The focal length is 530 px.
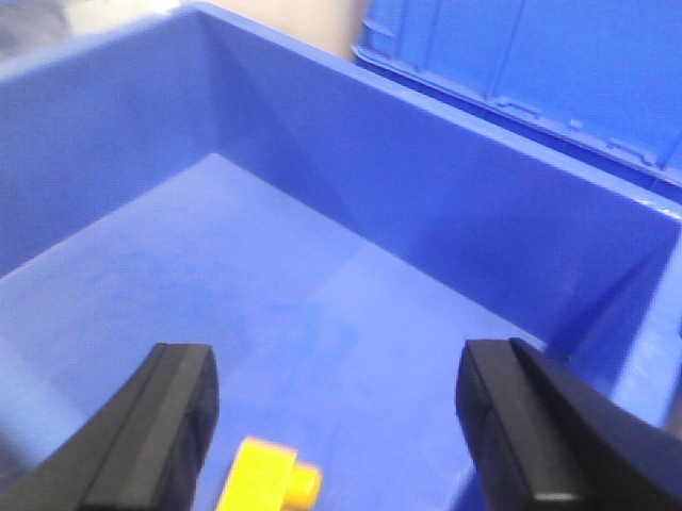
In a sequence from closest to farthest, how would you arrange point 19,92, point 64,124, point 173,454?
point 173,454 < point 19,92 < point 64,124

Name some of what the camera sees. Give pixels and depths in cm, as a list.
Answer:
- yellow brick (268,480): 30.3 cm

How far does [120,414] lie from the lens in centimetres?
8.8

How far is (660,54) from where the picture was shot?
37.9cm

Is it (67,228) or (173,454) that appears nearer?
(173,454)

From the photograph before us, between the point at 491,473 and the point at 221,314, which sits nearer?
the point at 491,473

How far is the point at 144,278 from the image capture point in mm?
492

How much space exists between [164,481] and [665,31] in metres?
0.428

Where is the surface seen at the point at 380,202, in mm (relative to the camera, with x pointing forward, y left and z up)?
(500, -40, 34)

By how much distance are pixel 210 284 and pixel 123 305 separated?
76mm

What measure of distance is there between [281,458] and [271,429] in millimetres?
67

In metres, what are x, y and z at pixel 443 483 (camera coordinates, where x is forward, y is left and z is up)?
(0.383, -0.075, -0.177)

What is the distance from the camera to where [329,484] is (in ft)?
1.238

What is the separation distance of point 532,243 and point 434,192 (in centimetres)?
9.0

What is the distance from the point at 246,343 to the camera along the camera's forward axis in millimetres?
453

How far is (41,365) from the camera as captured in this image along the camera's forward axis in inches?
16.60

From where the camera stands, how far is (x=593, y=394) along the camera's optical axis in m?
0.088

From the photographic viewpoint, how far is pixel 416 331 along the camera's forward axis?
47.7cm
